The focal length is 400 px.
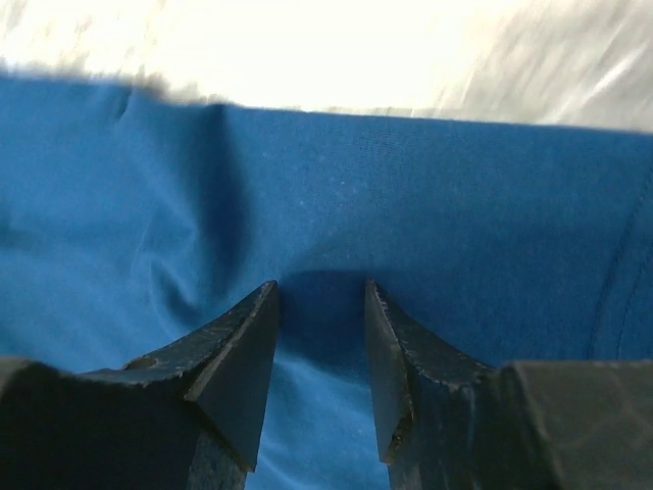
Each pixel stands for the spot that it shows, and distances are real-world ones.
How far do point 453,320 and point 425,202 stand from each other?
0.133 ft

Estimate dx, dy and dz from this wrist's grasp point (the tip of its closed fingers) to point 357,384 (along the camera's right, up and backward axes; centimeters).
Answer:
(1.4, -3.6, -0.5)

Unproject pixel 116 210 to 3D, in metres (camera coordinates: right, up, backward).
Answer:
(-0.098, 0.014, -0.179)

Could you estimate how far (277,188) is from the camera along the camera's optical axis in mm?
146

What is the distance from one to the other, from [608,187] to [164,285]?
0.541 ft

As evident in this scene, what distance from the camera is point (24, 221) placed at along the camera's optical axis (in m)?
0.207

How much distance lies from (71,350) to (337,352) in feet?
0.585

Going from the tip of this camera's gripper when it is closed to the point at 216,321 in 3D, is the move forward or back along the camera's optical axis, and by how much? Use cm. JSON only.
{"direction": "back", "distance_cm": 4.4}

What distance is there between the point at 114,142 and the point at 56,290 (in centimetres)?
10.7

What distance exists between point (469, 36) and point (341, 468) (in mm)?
174

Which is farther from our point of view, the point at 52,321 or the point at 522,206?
the point at 52,321

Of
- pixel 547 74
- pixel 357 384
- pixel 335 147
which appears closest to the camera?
pixel 547 74

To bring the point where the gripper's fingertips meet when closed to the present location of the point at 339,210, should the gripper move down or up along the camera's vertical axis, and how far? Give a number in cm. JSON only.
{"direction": "up", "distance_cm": 3.0}

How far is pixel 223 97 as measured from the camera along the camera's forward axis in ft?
0.484

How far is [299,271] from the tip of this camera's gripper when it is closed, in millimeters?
11

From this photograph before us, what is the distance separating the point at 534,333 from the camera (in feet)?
0.408

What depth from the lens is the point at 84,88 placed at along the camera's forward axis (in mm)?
169

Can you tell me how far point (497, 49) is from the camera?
0.111 metres

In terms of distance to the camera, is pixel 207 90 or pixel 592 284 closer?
pixel 592 284

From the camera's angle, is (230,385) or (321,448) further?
(321,448)

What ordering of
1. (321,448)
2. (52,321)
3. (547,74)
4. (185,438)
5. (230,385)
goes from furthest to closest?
1. (52,321)
2. (321,448)
3. (547,74)
4. (230,385)
5. (185,438)

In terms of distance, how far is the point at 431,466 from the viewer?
0.060 metres

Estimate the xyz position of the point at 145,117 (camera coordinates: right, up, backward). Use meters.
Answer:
(-0.073, 0.048, -0.154)

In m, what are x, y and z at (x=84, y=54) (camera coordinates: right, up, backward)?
(-0.104, 0.078, -0.165)

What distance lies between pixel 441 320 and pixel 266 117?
0.092m

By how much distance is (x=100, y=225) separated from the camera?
186mm

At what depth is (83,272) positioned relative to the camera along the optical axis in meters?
0.203
